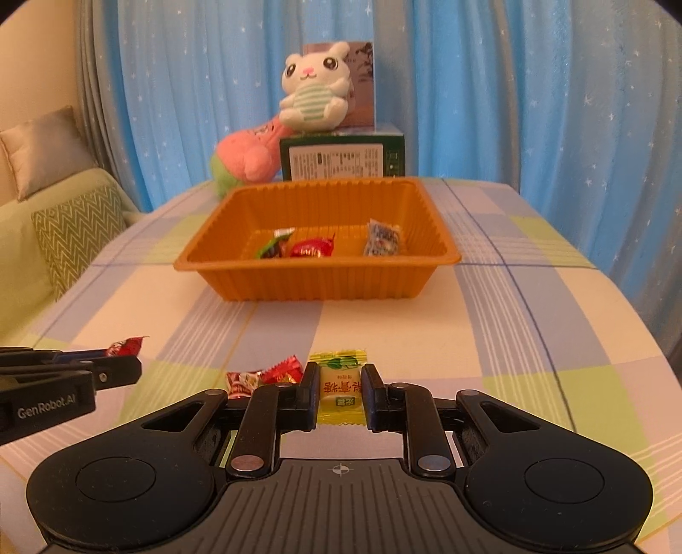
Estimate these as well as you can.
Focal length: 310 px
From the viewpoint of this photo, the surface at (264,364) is 263 mm away.
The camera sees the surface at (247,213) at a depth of 440 mm.
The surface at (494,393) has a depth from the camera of 221 mm.
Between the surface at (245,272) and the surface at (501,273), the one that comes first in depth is the surface at (245,272).
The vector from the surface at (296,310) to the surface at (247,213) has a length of 203 mm.
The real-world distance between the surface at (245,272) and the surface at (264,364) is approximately 89 mm.
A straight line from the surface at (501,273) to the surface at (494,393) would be 184 mm long.
